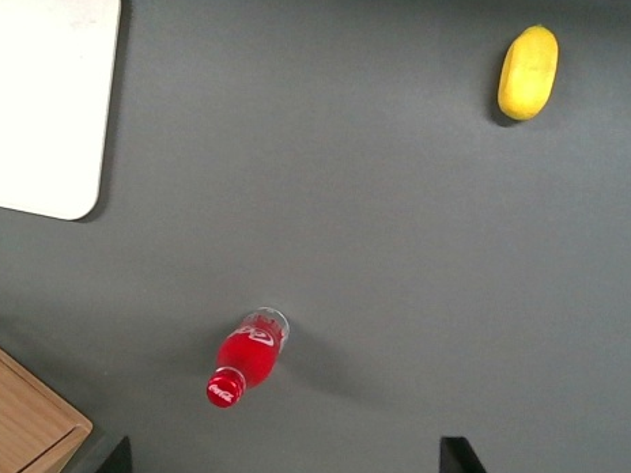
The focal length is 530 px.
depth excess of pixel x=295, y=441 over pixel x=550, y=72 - 0.10 m.
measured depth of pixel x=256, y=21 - 0.57 m.
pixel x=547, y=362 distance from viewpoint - 0.58 m.
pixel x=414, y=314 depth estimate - 0.59 m.
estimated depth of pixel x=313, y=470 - 0.61 m.
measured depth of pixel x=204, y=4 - 0.57 m.
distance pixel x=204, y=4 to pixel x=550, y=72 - 0.36 m.
